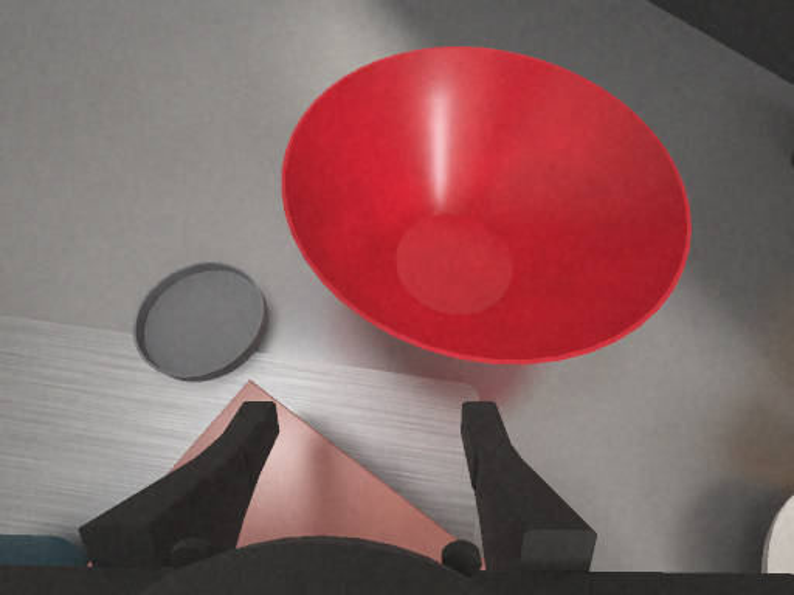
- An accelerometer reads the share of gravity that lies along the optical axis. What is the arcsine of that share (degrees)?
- 64°.
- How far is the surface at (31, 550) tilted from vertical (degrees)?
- 7°.
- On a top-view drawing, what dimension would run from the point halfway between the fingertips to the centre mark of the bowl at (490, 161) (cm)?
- 13.7 centimeters.
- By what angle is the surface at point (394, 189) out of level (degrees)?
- 53°.
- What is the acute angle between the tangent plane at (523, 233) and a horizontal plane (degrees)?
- 52°.
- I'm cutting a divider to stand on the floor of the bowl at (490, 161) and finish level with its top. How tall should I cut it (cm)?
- 8.9 centimeters.
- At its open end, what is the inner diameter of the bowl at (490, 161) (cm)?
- 19.9 centimeters.
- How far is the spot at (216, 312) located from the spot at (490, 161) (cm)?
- 21.4 centimeters.
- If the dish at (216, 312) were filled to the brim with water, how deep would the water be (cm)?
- 0.9 centimeters.
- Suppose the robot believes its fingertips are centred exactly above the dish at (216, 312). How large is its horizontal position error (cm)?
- 13.5 centimeters.
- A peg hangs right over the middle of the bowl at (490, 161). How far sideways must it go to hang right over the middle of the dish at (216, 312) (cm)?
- 17.2 centimeters.
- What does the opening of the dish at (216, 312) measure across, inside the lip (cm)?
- 7.5 centimeters.
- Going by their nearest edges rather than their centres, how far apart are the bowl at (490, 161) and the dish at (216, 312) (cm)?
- 6.7 centimeters.
